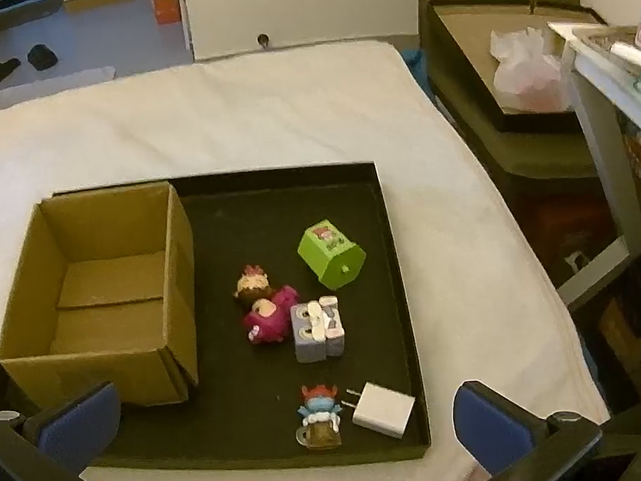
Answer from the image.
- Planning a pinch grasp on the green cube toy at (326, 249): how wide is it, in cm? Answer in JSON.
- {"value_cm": 4.6}
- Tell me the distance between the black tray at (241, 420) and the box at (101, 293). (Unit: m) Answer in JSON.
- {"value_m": 0.204}
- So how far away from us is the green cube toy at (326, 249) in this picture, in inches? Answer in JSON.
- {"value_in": 19.4}
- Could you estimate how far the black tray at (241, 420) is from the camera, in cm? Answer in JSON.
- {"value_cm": 42.8}
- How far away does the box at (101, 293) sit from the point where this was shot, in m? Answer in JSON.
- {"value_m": 0.517}
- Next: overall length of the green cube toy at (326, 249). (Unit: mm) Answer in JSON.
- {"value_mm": 66}
